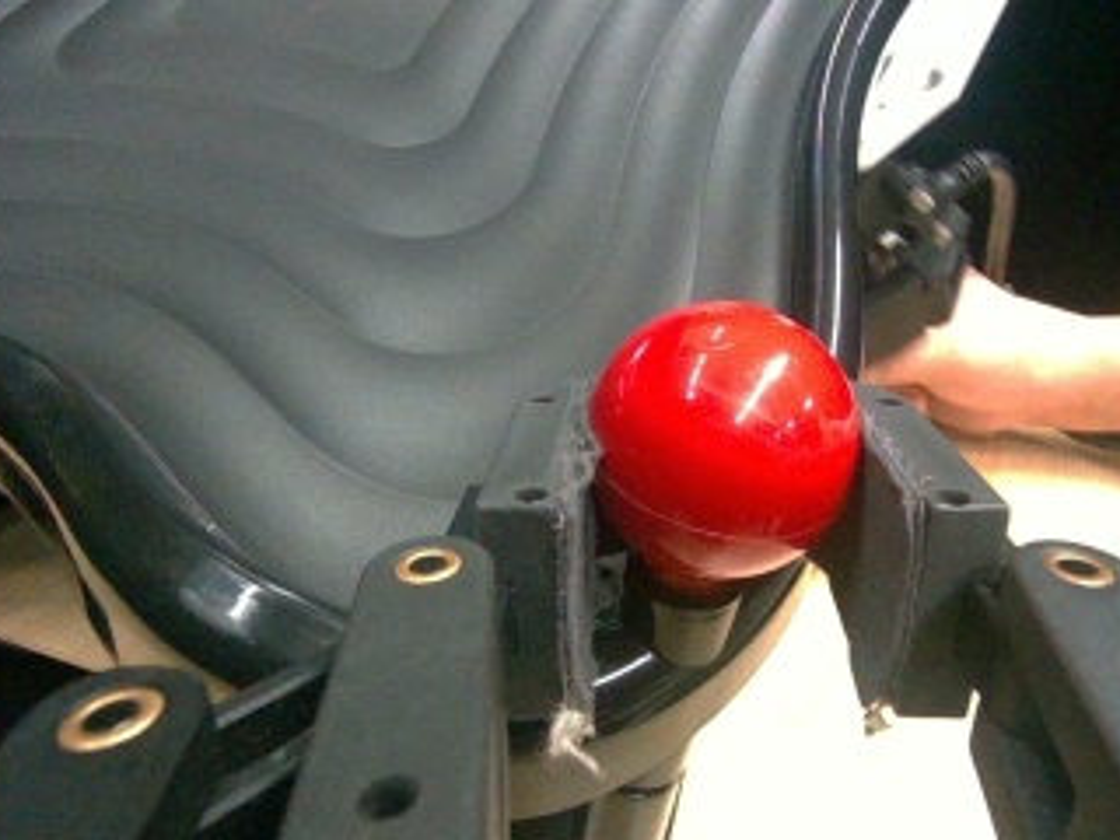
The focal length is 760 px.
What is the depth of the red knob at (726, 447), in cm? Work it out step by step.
Actual size ≈ 3.3 cm
Edges: (661, 316), (786, 566)
Apparent size = √((786 − 661)² + (566 − 316)²) = 280 px
Distance from the camera = focal length × actual size / apparent size = 760 × 3.3 / 280 = 9.0 cm
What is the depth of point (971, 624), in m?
0.077
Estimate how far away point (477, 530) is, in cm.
7.7
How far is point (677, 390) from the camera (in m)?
0.085
